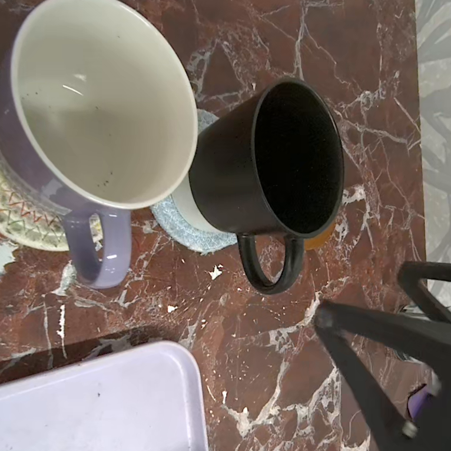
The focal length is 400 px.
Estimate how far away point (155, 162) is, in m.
0.226
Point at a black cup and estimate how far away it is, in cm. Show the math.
Pixel: (254, 203)
Edges: (229, 111), (317, 235)
Apparent size = sqrt((317 - 229)^2 + (235 - 111)^2) = 152 px
Physical size ≈ 9.0 cm
Depth = focal length * physical size / apparent size = 400 * 9.0 / 152 = 23.7 cm
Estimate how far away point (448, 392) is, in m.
0.141
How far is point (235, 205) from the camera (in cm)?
24.3
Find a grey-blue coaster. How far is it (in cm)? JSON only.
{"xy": [199, 240], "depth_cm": 31.7}
